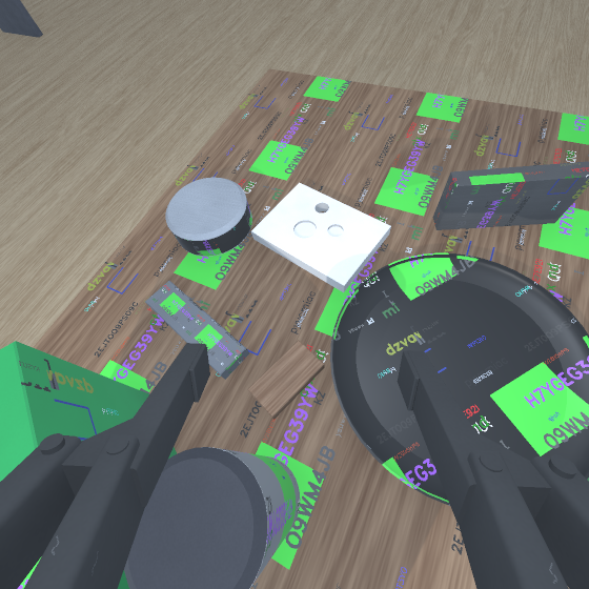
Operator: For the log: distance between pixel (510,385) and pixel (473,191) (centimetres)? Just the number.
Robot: 16
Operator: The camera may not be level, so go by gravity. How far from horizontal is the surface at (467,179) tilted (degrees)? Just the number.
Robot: 2
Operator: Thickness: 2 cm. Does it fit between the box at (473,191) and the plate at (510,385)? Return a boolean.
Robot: true
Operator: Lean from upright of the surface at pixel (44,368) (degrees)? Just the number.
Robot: 0
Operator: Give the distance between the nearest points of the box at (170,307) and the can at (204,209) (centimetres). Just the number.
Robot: 4
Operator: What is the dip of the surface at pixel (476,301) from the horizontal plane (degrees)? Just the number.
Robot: 0
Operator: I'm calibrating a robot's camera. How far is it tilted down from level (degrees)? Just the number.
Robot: 61
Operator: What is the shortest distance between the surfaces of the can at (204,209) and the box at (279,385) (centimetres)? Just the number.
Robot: 13
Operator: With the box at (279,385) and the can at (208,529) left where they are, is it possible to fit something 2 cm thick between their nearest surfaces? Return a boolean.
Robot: true
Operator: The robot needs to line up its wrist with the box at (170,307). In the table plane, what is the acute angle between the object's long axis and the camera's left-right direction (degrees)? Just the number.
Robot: 41
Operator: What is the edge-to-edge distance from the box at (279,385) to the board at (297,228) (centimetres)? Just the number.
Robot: 6
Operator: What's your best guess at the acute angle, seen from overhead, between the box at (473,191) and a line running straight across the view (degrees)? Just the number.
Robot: 1
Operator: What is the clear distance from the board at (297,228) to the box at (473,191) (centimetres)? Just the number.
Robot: 5
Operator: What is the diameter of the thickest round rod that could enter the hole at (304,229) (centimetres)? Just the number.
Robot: 2
